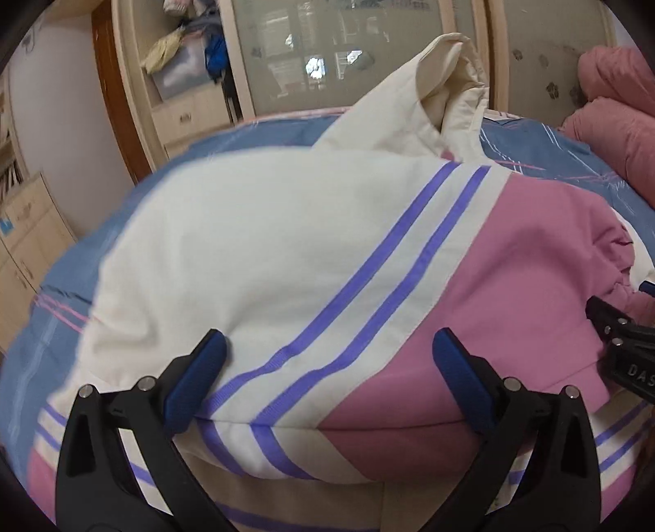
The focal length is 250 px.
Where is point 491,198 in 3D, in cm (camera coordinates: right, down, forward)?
(9.8, -3.7, 12.4)

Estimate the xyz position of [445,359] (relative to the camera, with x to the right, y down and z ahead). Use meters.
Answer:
(0.048, 0.040, 0.089)

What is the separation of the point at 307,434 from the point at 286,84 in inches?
38.84

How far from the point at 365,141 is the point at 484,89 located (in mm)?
296

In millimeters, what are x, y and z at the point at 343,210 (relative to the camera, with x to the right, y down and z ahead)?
(9, -27, 131)

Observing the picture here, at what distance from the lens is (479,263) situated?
0.11 meters

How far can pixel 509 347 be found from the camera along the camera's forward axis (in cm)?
8.7

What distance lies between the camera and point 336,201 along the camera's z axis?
0.13m

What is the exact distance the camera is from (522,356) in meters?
0.08

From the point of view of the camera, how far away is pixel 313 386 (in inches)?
3.62

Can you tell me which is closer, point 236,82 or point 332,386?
point 332,386

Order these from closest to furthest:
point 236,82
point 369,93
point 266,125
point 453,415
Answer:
point 453,415 → point 369,93 → point 266,125 → point 236,82

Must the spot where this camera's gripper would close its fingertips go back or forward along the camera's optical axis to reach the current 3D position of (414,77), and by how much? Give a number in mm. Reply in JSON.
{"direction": "forward", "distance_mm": 53}

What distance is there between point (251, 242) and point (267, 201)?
26 millimetres

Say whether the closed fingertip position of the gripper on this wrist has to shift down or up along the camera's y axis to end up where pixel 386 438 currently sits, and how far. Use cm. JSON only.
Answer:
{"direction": "down", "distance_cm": 3.5}

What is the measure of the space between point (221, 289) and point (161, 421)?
2.79 inches

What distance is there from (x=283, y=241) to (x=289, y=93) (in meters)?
0.90

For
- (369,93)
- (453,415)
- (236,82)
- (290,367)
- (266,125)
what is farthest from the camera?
(236,82)

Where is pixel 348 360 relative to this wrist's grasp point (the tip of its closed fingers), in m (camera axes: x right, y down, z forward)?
(0.009, 0.007, -0.031)

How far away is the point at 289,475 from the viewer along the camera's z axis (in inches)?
2.65

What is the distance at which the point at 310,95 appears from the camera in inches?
30.66

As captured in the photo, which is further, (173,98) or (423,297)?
(173,98)

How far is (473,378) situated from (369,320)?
5.3 centimetres

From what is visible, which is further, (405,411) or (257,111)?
(257,111)

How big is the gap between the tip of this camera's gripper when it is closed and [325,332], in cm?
2.3

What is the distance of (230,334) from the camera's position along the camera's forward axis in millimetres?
107

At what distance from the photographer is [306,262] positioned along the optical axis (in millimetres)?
120
